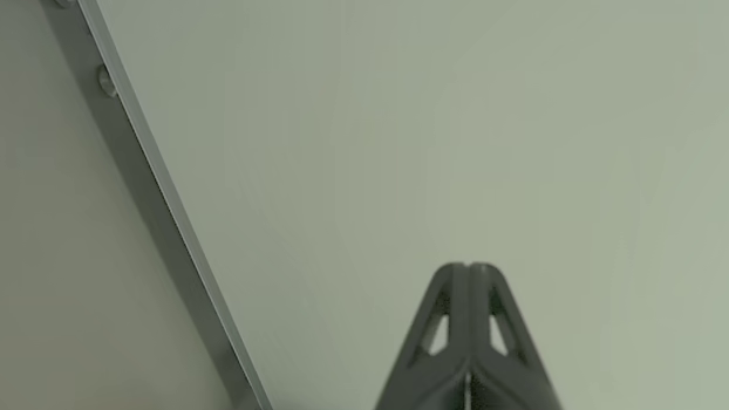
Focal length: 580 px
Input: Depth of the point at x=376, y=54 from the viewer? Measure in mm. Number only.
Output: 576
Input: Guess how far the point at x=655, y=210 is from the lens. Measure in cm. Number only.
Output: 58.3
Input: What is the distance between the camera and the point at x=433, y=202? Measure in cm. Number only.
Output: 64.6
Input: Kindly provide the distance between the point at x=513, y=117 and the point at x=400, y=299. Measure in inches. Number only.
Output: 11.2
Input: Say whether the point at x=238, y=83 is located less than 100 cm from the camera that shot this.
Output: Yep
